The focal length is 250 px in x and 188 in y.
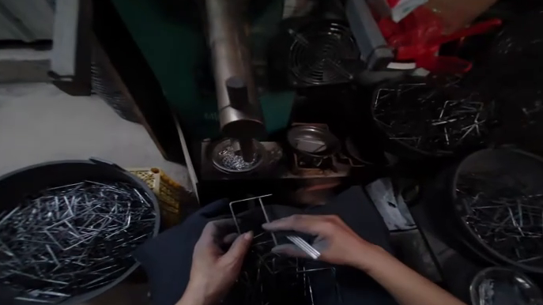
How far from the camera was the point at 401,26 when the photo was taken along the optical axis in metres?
0.723

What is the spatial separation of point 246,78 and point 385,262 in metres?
0.324

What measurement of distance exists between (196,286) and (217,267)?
0.036 m

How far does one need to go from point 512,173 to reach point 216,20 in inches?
34.54

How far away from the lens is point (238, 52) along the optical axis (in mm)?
278

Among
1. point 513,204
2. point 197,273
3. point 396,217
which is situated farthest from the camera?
point 396,217

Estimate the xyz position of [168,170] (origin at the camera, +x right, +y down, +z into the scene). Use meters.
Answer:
(-0.439, 0.110, 1.081)

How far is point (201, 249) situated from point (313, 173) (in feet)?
1.951

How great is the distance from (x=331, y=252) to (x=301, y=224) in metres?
0.058

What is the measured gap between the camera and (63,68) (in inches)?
12.32

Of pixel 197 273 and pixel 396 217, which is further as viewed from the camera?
pixel 396 217

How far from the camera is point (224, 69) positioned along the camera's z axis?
0.257 m

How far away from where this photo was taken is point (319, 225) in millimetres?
293

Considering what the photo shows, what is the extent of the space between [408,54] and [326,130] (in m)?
0.356

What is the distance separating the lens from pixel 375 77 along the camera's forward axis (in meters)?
0.828

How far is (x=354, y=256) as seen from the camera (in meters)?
0.282

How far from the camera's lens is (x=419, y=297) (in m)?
0.262

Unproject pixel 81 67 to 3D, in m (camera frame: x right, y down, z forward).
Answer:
(-0.224, -0.130, 0.331)

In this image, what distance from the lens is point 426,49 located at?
0.742 metres

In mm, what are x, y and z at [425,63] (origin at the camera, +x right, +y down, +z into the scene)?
(442, -328, 745)

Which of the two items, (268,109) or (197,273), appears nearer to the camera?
(197,273)

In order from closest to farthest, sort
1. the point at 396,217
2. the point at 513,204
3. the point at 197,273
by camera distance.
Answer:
the point at 197,273
the point at 513,204
the point at 396,217
